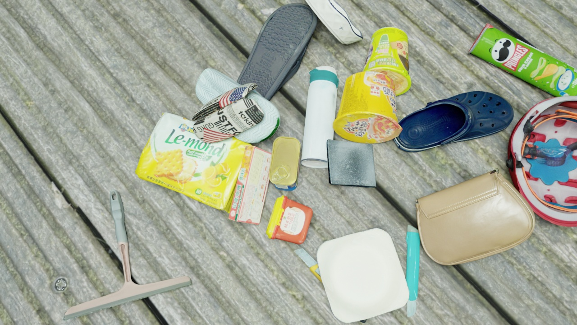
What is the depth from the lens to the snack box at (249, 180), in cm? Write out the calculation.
Opposite edges: (259, 148), (242, 222)
Actual size across the view ≈ 15.9 cm
Apparent size = √((259 − 242)² + (222 − 148)²) = 76 px
Focal length ≈ 410 px
Distance = focal length × actual size / apparent size = 410 × 15.9 / 76 = 85.8 cm
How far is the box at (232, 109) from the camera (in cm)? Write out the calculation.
Opposite edges: (194, 132), (255, 101)
Actual size across the view ≈ 13.9 cm
Apparent size = √((255 − 194)² + (132 − 101)²) = 68 px
Distance = focal length × actual size / apparent size = 410 × 13.9 / 68 = 83.8 cm
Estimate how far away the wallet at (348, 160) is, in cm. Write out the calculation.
Opposite edges: (327, 163), (374, 163)
Actual size across the view ≈ 9.8 cm
Apparent size = 374 − 327 = 47 px
Distance = focal length × actual size / apparent size = 410 × 9.8 / 47 = 85.5 cm
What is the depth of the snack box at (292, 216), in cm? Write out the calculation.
Opposite edges: (285, 196), (272, 239)
Actual size across the view ≈ 9.3 cm
Apparent size = √((285 − 272)² + (239 − 196)²) = 45 px
Distance = focal length × actual size / apparent size = 410 × 9.3 / 45 = 84.7 cm
